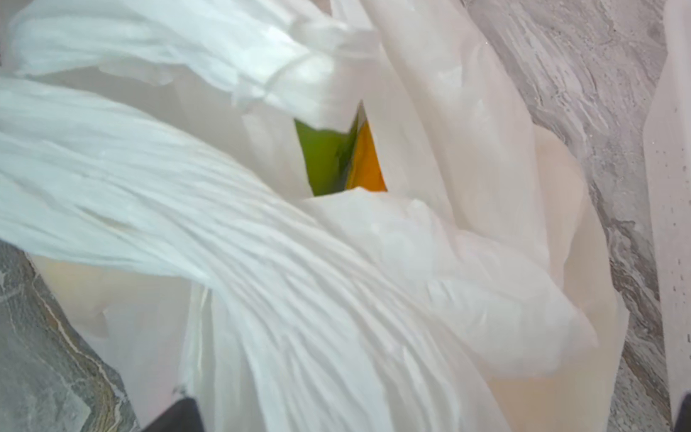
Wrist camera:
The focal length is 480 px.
Question: Need the camera-distance difference: the point at column 587, row 156 minus the point at column 54, row 384.
(A) 0.081m
(B) 0.058m
Answer: B

Question: Which of the two, the point at column 494, row 25 or the handles at column 104, row 170, is further from the camera?
(A) the point at column 494, row 25
(B) the handles at column 104, row 170
Answer: A

Question: How far is the point at column 8, row 170 to the point at column 545, row 70?
(A) 0.738m
(B) 0.363m
Answer: B

Question: With the point at column 8, row 170 as zero, what's the depth of the point at column 545, row 70?
(A) 0.237m
(B) 0.028m
(C) 0.057m
(D) 0.116m
Answer: A

